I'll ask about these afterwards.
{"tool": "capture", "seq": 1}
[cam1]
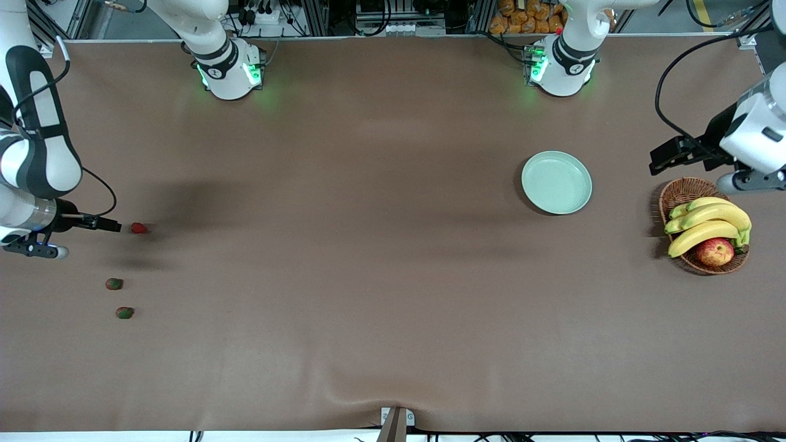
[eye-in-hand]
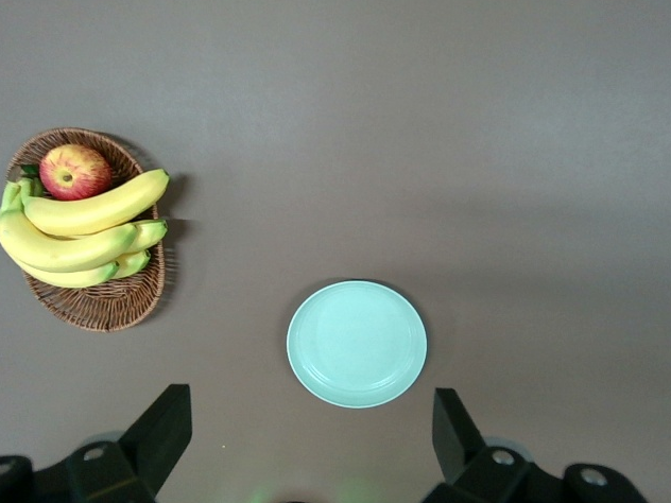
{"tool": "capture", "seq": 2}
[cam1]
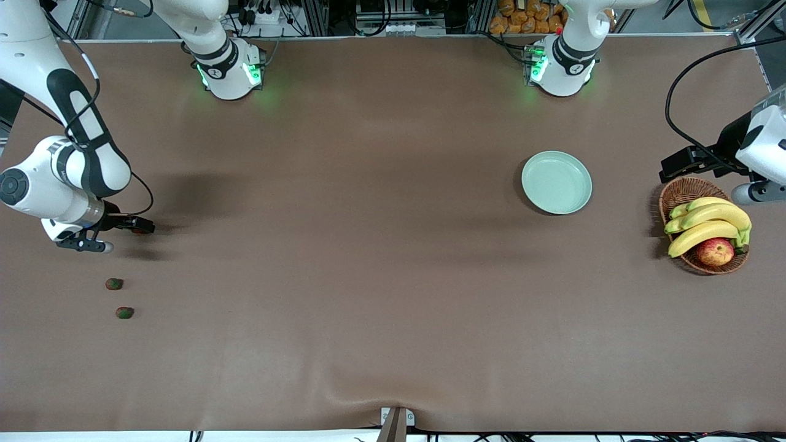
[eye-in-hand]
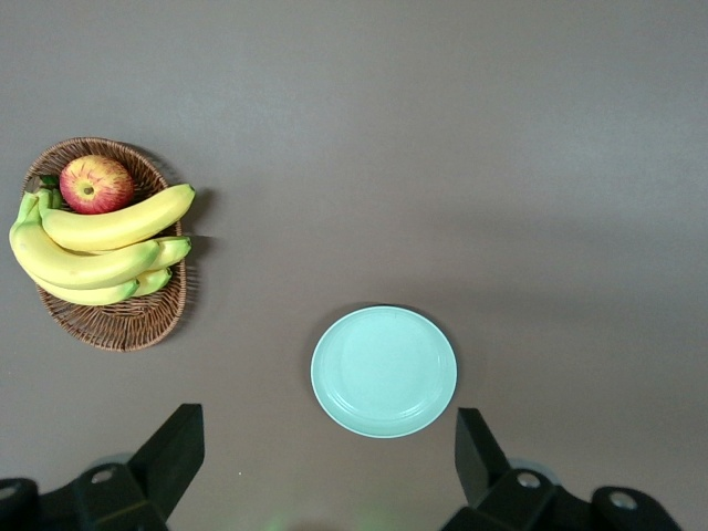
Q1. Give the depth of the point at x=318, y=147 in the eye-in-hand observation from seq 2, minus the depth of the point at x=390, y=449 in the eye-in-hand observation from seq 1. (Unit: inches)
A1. -4.4 in

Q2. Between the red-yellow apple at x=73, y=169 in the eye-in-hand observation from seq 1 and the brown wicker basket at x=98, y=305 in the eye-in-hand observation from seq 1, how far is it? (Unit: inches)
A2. 8.1 in

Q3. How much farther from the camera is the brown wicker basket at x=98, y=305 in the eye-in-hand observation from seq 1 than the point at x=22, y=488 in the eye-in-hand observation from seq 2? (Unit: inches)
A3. 19.8 in

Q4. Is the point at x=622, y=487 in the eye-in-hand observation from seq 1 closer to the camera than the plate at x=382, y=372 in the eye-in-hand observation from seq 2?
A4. yes

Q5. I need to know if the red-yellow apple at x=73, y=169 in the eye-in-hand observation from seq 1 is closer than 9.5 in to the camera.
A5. no

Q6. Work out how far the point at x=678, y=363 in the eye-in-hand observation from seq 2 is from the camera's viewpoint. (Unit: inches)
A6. 23.3 in

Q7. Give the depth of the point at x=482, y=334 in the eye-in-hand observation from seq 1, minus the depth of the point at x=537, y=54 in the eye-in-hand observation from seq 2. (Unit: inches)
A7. 3.7 in

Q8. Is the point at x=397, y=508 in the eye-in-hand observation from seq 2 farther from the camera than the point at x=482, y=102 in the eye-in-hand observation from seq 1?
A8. yes

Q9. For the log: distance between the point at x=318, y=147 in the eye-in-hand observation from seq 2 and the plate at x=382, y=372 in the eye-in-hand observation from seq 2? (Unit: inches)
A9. 12.5 in

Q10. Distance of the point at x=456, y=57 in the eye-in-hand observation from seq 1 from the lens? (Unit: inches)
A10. 20.1 in

